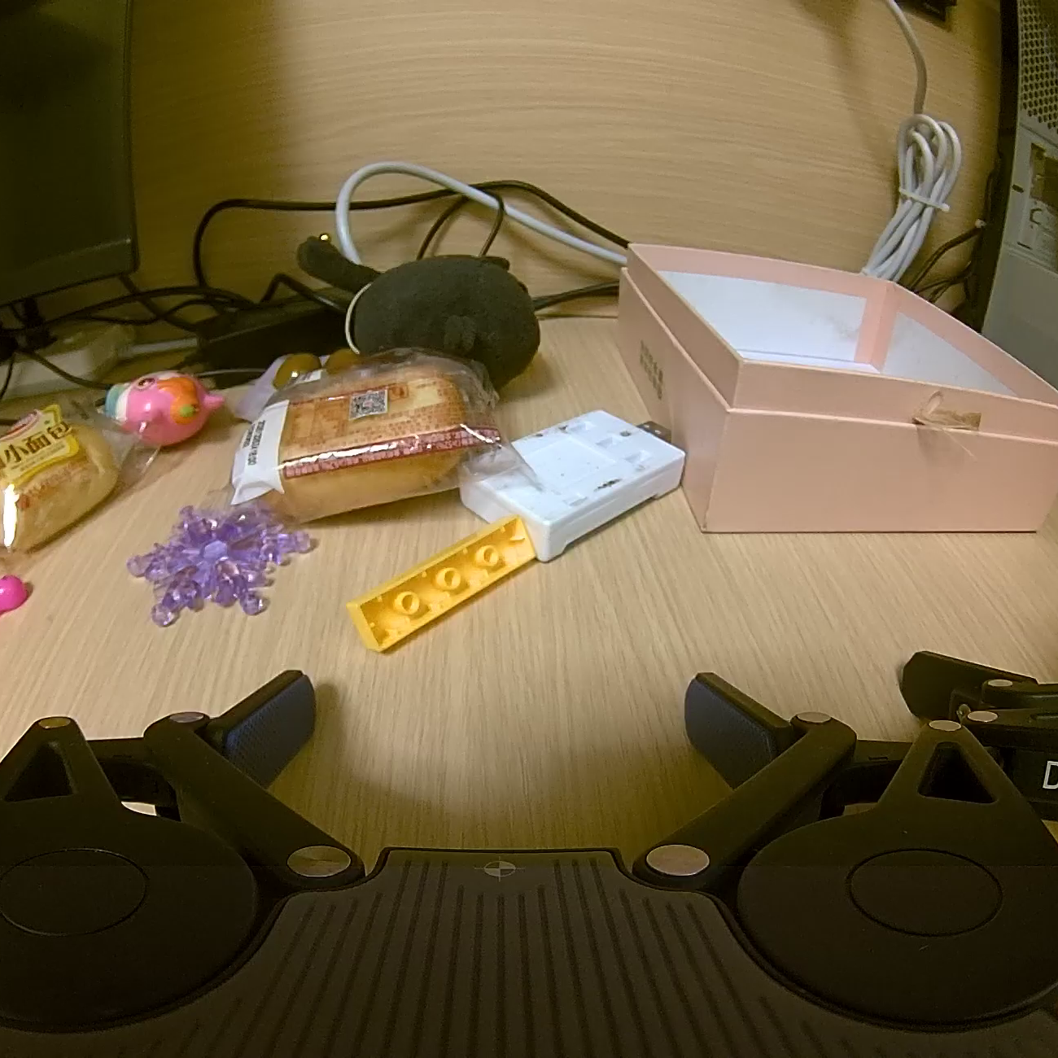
<question>Which way, left or right in the camera's view, would the purple snowflake move if kicked on the side turned toward the power strip?</question>
<answer>Right</answer>
<question>Sliding the power strip straight sideways in the image until it meets the purple snowflake, which direction would it travel: right or left?</question>
<answer>Right</answer>
<question>To bring the pink toy to the middle of the view, should the image content be dragged left or right?</question>
<answer>Right</answer>
<question>If a robot misplaced the black plush onto the pink toy's location, which direction in the image fixes it, left or right?</question>
<answer>Right</answer>
